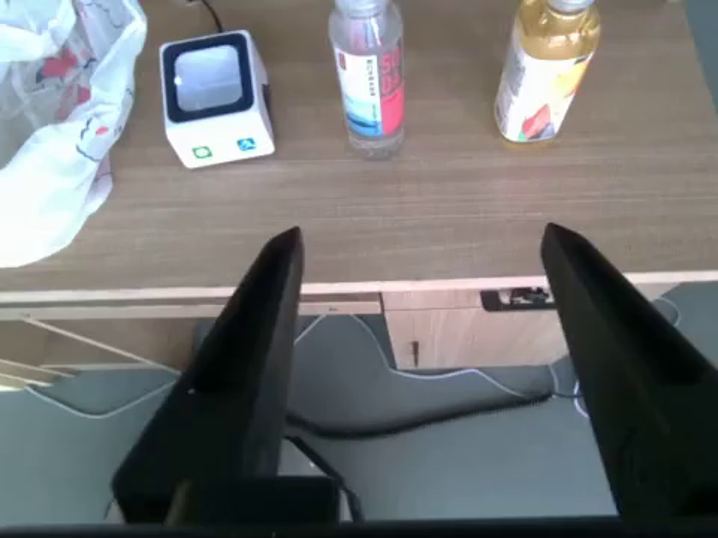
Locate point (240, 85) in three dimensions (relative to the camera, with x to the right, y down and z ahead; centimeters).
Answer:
(-11.3, -17.6, 46.7)

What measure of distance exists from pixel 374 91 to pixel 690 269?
12.93 inches

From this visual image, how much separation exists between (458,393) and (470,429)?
0.083 m

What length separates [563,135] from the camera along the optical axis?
1.617ft

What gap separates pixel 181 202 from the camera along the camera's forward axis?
507mm

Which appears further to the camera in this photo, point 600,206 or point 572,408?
point 572,408

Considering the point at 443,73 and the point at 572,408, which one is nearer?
the point at 443,73

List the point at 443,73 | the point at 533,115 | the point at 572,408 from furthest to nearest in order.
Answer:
the point at 572,408, the point at 443,73, the point at 533,115

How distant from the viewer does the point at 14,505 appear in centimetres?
110.0

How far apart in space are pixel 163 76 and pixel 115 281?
0.668ft

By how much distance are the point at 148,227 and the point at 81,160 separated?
0.278ft

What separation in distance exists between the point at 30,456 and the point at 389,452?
82.0 cm

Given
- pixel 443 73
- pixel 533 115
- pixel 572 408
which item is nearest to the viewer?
pixel 533 115

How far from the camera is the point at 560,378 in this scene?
3.634 feet

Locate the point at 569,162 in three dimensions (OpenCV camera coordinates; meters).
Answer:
(0.214, -0.109, 0.481)

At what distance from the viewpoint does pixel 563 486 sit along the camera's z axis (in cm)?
102.2

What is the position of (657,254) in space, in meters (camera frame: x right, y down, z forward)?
(0.279, -0.014, 0.437)

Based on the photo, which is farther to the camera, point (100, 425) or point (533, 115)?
point (100, 425)

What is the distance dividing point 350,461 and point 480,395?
1.086ft

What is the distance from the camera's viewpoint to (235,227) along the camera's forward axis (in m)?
0.489

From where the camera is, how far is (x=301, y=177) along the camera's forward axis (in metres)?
0.504

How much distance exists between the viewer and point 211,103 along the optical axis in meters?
0.464

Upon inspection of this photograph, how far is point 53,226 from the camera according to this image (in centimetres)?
46.3
